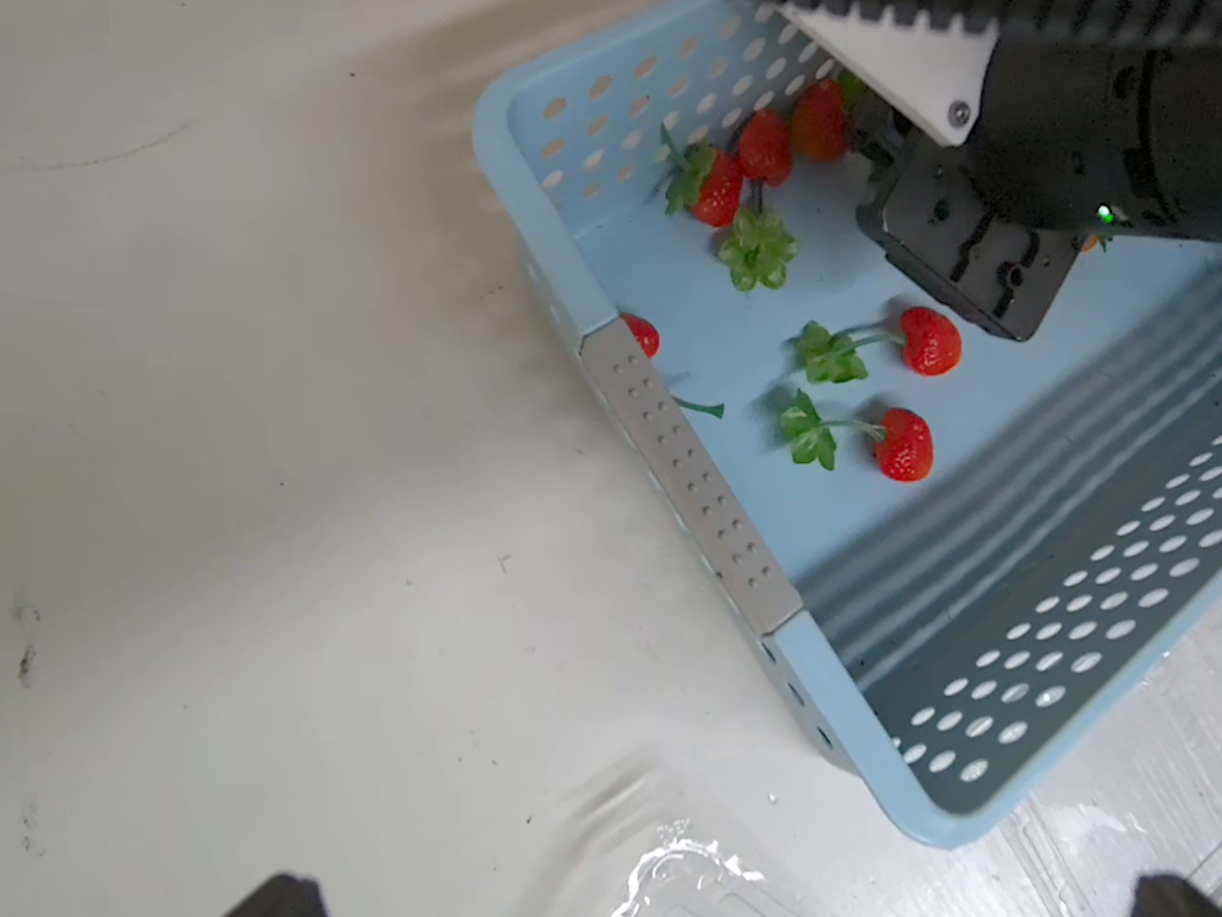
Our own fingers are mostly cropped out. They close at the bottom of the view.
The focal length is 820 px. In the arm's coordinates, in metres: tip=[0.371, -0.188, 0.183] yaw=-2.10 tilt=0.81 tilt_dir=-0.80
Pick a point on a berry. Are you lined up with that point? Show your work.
Berry: at (907, 448)
Going straight down, the gripper lands at: (583, 800)
Gap right in the picture ≈ 0.105 m
Gap up in the picture ≈ 0.107 m
Picture right, in the arm's axes = (cos(yaw), sin(yaw)) = (cos(-2.10), sin(-2.10)) = (-0.505, -0.863)
Picture up, in the arm's axes = (-sin(yaw), cos(yaw)) = (0.863, -0.505)
Move = gap right * picture right + gap up * picture up = 0.105 * (-0.505, -0.863) + 0.107 * (0.863, -0.505) = (0.039, -0.145) m
New position = tip + move = (0.371, -0.188) + (0.039, -0.145) = (0.410, -0.333) m
Length of the move = sqrt(0.039^2 + (-0.145)^2) = 0.150 m
Lined up (within 0.02 m)? 0.150 >= 0.02, so no
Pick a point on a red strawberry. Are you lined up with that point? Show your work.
Red strawberry: at (760, 153)
Going straight down, the gripper lands at: (583, 800)
Gap right in the picture ≈ 0.051 m
Gap up in the picture ≈ 0.205 m
Picture right, in the arm's axes = (cos(yaw), sin(yaw)) = (cos(-2.10), sin(-2.10)) = (-0.505, -0.863)
Picture up, in the arm's axes = (-sin(yaw), cos(yaw)) = (0.863, -0.505)
Move = gap right * picture right + gap up * picture up = 0.051 * (-0.505, -0.863) + 0.205 * (0.863, -0.505) = (0.151, -0.148) m
New position = tip + move = (0.371, -0.188) + (0.151, -0.148) = (0.522, -0.336) m
Length of the move = sqrt(0.151^2 + (-0.148)^2) = 0.211 m
Lined up (within 0.02 m)? 0.211 >= 0.02, so no
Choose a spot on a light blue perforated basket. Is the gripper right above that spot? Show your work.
Light blue perforated basket: at (956, 611)
Going straight down, the gripper lands at: (583, 800)
Gap right in the picture ≈ 0.127 m
Gap up in the picture ≈ 0.056 m
Picture right, in the arm's axes = (cos(yaw), sin(yaw)) = (cos(-2.10), sin(-2.10)) = (-0.505, -0.863)
Picture up, in the arm's axes = (-sin(yaw), cos(yaw)) = (0.863, -0.505)
Move = gap right * picture right + gap up * picture up = 0.127 * (-0.505, -0.863) + 0.056 * (0.863, -0.505) = (-0.016, -0.138) m
New position = tip + move = (0.371, -0.188) + (-0.016, -0.138) = (0.355, -0.326) m
Length of the move = sqrt((-0.016)^2 + (-0.138)^2) = 0.139 m
Lined up (within 0.02 m)? 0.139 >= 0.02, so no
